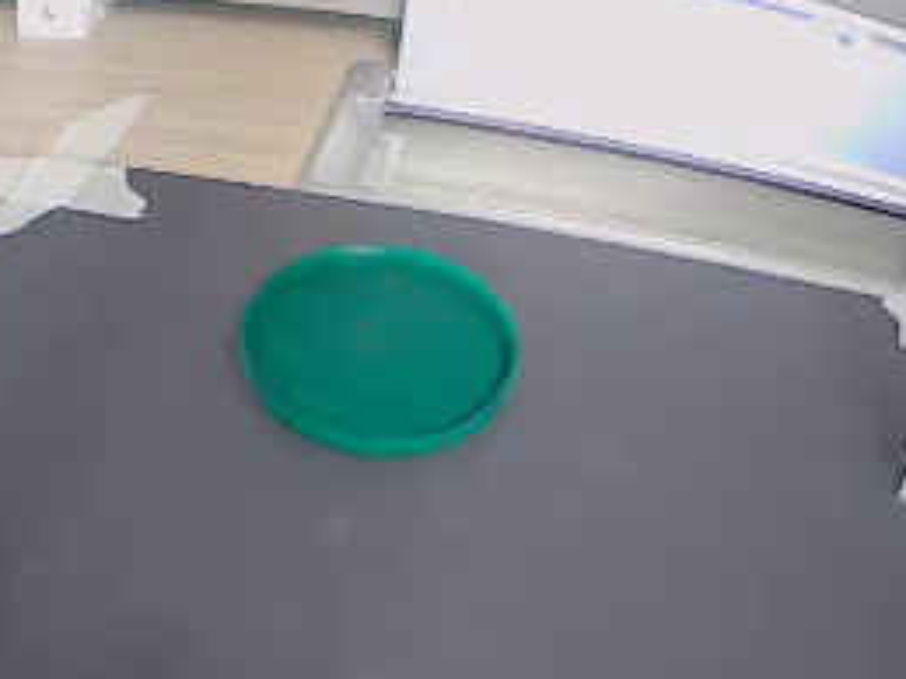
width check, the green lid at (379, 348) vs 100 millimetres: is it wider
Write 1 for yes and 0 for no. 0
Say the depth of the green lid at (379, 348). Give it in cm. Looks like 31.3 centimetres.
